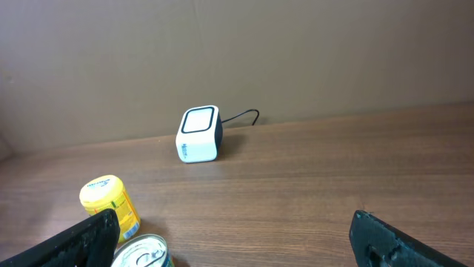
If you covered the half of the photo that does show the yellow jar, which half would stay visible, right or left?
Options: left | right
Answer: right
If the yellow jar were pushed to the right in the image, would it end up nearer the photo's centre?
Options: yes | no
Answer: yes
